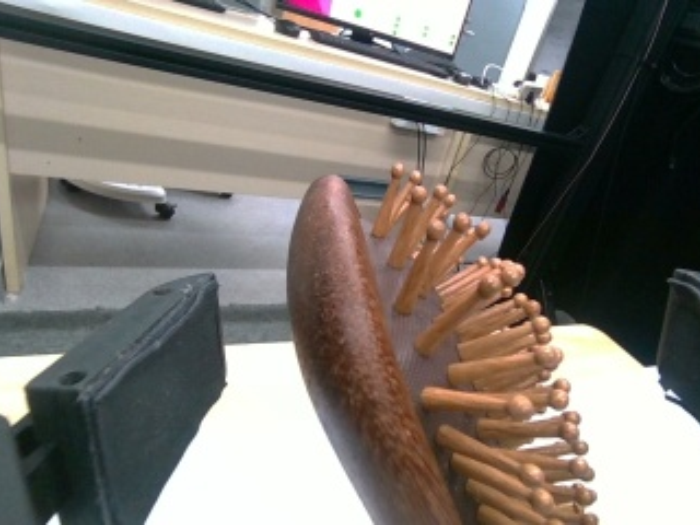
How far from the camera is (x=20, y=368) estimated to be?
319 mm

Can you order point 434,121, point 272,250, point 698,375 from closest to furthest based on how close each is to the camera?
point 698,375
point 434,121
point 272,250

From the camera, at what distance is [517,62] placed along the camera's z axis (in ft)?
14.18

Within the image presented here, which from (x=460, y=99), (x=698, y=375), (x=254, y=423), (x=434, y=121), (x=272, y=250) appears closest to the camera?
(x=698, y=375)

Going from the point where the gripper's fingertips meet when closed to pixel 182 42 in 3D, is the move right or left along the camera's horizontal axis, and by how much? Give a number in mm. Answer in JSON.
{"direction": "left", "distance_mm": 380}

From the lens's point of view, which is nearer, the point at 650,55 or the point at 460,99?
the point at 650,55

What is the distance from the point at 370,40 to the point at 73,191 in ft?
3.89

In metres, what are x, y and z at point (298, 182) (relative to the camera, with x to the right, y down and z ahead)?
(-0.144, -0.230, 1.390)

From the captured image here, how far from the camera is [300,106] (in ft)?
4.11

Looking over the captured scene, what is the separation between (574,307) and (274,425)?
138.8 cm

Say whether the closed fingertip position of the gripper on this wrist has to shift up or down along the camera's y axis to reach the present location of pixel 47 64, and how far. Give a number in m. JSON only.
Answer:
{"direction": "up", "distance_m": 0.422}

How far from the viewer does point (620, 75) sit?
3.760 feet

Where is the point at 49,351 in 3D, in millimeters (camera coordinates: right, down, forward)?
(-679, 202, 1138)

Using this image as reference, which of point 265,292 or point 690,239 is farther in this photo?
point 265,292

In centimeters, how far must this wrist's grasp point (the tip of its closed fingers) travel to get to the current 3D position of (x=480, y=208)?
158.8

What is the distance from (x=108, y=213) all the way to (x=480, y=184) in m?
1.28

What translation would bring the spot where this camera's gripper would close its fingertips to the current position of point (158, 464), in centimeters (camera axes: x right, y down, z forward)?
(-4.9, 2.3, -3.8)

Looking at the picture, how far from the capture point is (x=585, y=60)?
1.15 meters

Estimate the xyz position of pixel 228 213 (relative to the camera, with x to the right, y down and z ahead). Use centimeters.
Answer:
(-47.6, -19.6, 194.0)

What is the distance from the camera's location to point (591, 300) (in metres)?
1.44

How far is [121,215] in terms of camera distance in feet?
5.68

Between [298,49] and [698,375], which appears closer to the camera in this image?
[698,375]

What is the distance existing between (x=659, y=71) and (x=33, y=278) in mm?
1727

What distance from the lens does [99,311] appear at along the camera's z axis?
1.28 metres

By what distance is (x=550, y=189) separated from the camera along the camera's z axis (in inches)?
51.39

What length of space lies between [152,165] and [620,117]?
120.4 centimetres

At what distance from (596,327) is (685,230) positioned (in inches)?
15.62
